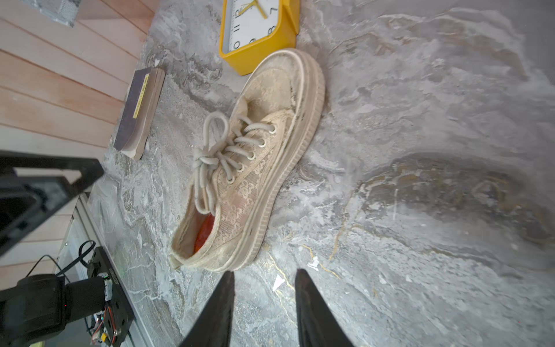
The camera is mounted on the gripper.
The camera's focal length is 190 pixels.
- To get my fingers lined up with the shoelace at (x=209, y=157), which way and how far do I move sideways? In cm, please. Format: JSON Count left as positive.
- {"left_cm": 5.6}
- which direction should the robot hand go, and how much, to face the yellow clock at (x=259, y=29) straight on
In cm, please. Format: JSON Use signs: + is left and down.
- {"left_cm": 1.2, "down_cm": -12.8}
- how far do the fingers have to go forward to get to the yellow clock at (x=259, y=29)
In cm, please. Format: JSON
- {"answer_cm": 23.5}
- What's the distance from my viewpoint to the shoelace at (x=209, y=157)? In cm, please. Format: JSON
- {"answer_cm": 18.4}
